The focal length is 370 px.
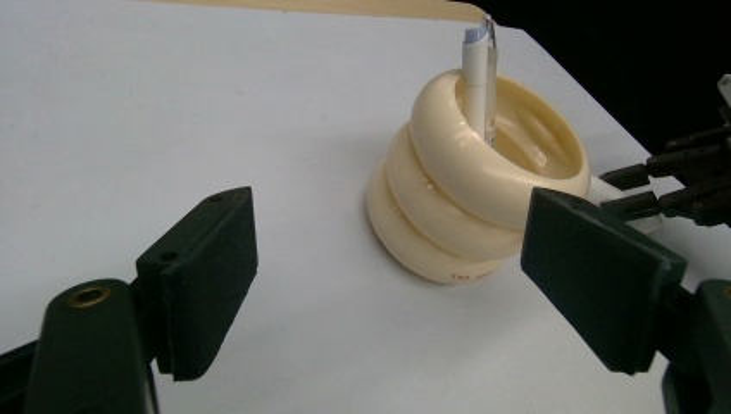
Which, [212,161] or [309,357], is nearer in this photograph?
[309,357]

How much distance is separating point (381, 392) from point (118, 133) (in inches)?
8.03

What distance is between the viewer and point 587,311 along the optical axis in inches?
3.28

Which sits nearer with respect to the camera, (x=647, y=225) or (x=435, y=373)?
(x=435, y=373)

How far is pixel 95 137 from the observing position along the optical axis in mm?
207

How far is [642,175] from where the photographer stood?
341 mm

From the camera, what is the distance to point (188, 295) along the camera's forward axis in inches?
2.71

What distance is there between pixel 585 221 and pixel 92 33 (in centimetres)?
31.1

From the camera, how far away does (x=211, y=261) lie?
0.08m

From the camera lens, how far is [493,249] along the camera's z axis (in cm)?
19.5

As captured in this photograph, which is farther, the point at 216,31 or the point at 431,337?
the point at 216,31

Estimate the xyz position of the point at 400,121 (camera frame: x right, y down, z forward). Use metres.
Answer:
(0.032, -0.073, 0.320)

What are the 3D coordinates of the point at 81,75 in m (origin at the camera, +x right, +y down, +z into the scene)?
(-0.173, -0.081, 0.228)

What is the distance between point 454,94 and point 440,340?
0.14 m

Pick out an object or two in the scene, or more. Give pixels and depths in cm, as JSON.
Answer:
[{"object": "holder", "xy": [447, 225], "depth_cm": 19.1}]

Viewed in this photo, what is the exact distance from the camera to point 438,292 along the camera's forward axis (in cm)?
23.3

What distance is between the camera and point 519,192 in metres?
0.17

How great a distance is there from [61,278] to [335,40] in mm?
292
